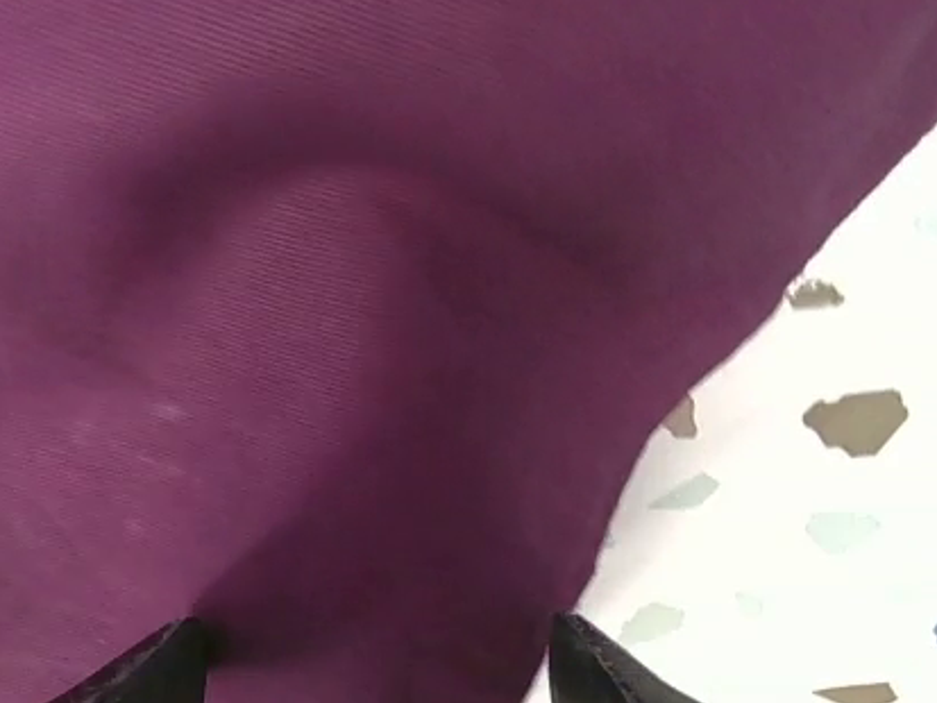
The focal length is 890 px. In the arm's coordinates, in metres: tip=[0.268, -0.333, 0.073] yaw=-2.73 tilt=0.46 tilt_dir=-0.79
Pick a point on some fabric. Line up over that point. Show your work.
Fabric: pixel (268, 284)
Where the gripper would land: (378, 629)
Gap right in the picture ≈ -0.014 m
Gap up in the picture ≈ 0.057 m
Picture right, in the arm's axes = (cos(yaw), sin(yaw)) = (cos(-2.73), sin(-2.73)) = (-0.916, -0.400)
Picture up, in the arm's axes = (-sin(yaw), cos(yaw)) = (0.400, -0.916)
Move = gap right × picture right + gap up × picture up = -0.014 × (-0.916, -0.400) + 0.057 × (0.400, -0.916) = (0.036, -0.047) m
Target = tip + move = (0.268, -0.333) + (0.036, -0.047) = (0.304, -0.380) m
Distance to move = √(0.036² + (-0.047)²) = 0.059 m
Lined up before the move (within 0.02 m)? 0.059 ≥ 0.02, so no
